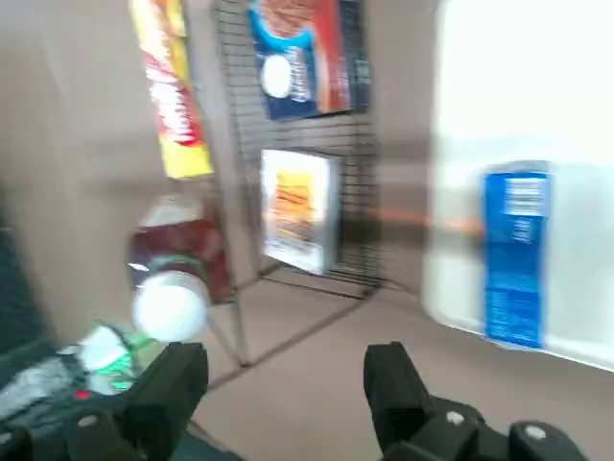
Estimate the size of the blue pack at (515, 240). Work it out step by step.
Actual span ≈ 18.3 cm
Edges: (510, 344), (519, 163)
Apparent span = sqrt((519 - 510)^2 + (344 - 163)^2) = 181 px
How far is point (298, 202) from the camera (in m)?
0.49
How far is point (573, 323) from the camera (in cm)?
38.4
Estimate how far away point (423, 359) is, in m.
0.51
